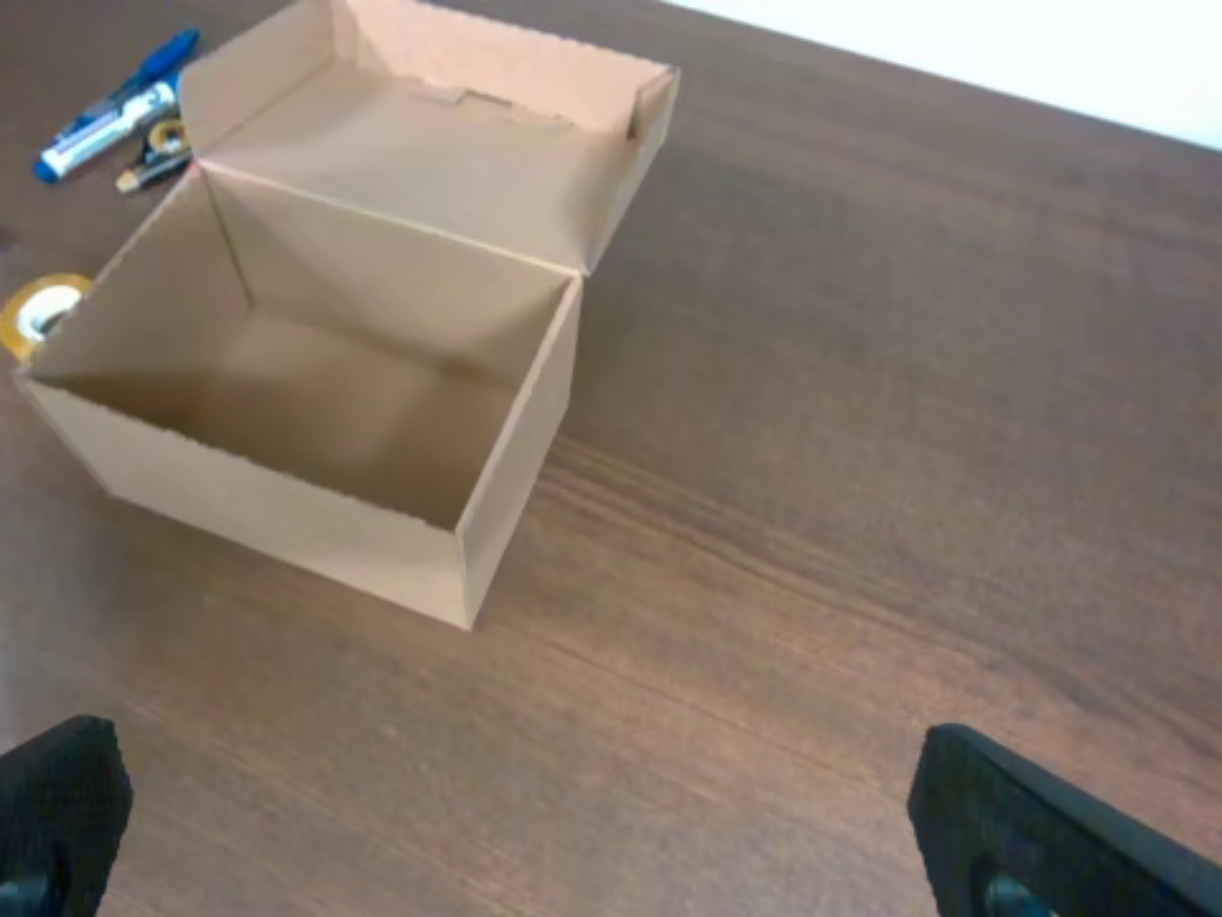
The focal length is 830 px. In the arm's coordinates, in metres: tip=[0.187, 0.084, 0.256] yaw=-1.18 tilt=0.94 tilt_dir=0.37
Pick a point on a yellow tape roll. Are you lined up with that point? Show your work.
Yellow tape roll: pixel (16, 327)
Spot straight below the gripper: (511, 874)
Gap right in the picture ≈ -0.267 m
Gap up in the picture ≈ 0.258 m
Picture right, in the arm's axes = (cos(yaw), sin(yaw)) = (cos(-1.18), sin(-1.18)) = (0.381, -0.925)
Picture up, in the arm's axes = (-sin(yaw), cos(yaw)) = (0.925, 0.381)
Move = gap right × picture right + gap up × picture up = -0.267 × (0.381, -0.925) + 0.258 × (0.925, 0.381) = (0.137, 0.345) m
Goal = tip + move = (0.187, 0.084) + (0.137, 0.345) = (0.324, 0.429) m
Length of the move = √(0.137² + 0.345²) = 0.371 m
Lined up (within 0.02 m)? 0.371 ≥ 0.02, so no
